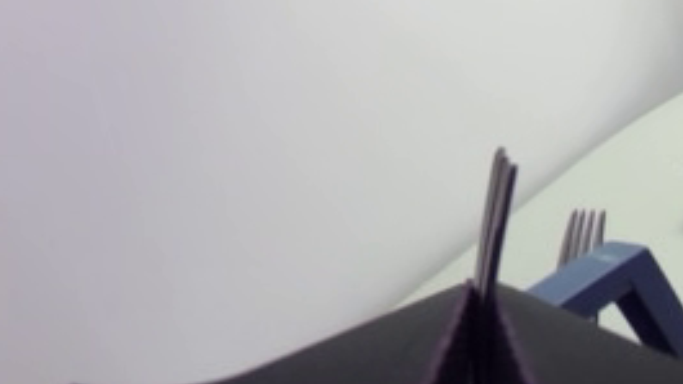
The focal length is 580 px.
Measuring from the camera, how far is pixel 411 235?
72.7 cm

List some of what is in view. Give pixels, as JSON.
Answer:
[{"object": "fork", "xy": [581, 228]}]

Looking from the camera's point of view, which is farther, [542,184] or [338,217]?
[542,184]

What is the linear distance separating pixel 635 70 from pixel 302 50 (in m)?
0.530

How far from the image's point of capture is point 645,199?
0.565 metres

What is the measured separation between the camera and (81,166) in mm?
610

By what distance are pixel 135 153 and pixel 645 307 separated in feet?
1.913

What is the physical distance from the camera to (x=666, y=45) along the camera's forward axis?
33.21 inches

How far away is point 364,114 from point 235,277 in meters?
0.246

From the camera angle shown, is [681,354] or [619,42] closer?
[681,354]

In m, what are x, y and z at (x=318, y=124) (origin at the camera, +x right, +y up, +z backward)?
(-0.028, 0.078, -0.688)

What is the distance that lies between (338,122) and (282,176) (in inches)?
3.68

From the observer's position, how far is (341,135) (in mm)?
697

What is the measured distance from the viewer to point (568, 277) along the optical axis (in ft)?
0.486

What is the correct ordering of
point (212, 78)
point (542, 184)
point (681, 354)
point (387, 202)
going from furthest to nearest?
point (542, 184), point (387, 202), point (212, 78), point (681, 354)

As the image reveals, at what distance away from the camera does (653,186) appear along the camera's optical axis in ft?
1.908

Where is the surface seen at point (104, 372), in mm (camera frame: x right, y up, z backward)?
(-284, -206, -622)

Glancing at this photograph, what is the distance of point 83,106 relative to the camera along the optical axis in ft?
1.994
